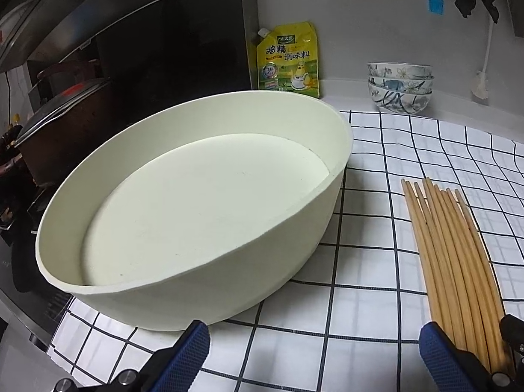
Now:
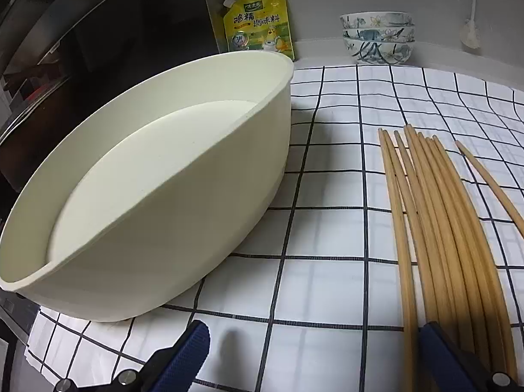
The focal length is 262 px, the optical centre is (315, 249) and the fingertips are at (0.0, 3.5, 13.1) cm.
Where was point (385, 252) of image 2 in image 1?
[413, 285]
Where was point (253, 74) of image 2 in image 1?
[297, 118]
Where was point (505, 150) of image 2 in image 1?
[504, 201]
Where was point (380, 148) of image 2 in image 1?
[404, 197]
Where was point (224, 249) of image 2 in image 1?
[285, 277]
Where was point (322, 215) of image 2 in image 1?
[363, 253]
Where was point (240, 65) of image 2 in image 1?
[284, 106]
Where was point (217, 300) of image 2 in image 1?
[278, 317]
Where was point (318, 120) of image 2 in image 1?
[350, 165]
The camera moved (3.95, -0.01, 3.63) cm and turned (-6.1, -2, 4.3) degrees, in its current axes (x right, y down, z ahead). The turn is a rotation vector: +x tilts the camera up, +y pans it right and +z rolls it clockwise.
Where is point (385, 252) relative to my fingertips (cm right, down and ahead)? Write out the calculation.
Match in image 1: (413, 285)
Lens distortion: too large to triangulate
Estimated depth ~ 14.8 cm
Right of the camera = (x - centre x) * depth / focal length = (385 - 315) * 14.8 / 262 = 4.0 cm
Down from the camera = (y - centre y) * depth / focal length = (252 - 249) * 14.8 / 262 = 0.2 cm
From the fingertips = (right, down, depth) - fingertips = (4.0, 0.2, 14.8) - (0.0, 3.5, 13.1) = (4.0, -3.3, 1.7) cm
Between the fingers? no
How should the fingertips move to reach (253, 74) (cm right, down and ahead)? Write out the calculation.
Match in image 1: (297, 118)
Lens distortion: too large to triangulate
Estimated depth ~ 21.0 cm
Right of the camera ~ -6.1 cm
Down from the camera ~ -17.1 cm
From the fingertips = (right, down, depth) - fingertips = (-6.1, -17.1, 21.0) - (0.0, 3.5, 13.1) = (-6.1, -20.6, 7.9) cm
Between the fingers? no
